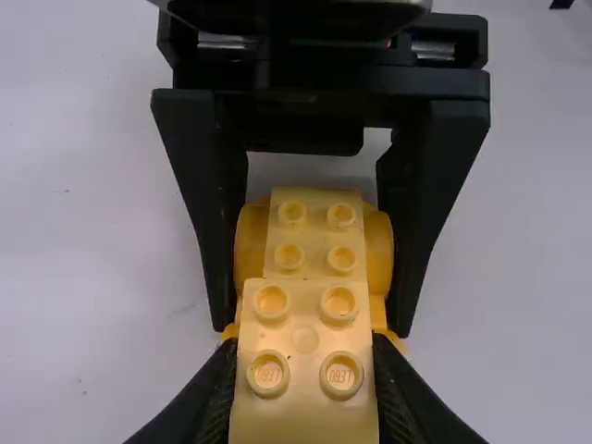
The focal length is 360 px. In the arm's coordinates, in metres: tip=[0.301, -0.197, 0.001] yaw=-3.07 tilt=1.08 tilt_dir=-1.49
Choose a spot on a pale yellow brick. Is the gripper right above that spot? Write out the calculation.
Pale yellow brick: pixel (305, 407)
Going straight down, the gripper lands at: (305, 356)
Error right in the image: about 0.000 m
Error up in the image: about -0.014 m
Image right, in the arm's axes = (cos(yaw), sin(yaw)) = (cos(-3.07), sin(-3.07)) = (-0.997, -0.072)
Image up, in the arm's axes = (-sin(yaw), cos(yaw)) = (0.072, -0.997)
Move = error right * image right + error up * image up = 0.000 * (-0.997, -0.072) + (-0.014) * (0.072, -0.997) = (-0.001, 0.014) m
Goal = tip + move = (0.301, -0.197) + (-0.001, 0.014) = (0.300, -0.183) m
Length of the move = sqrt((-0.001)^2 + 0.014^2) = 0.014 m
Lined up (within 0.02 m)? 0.014 < 0.02, so yes
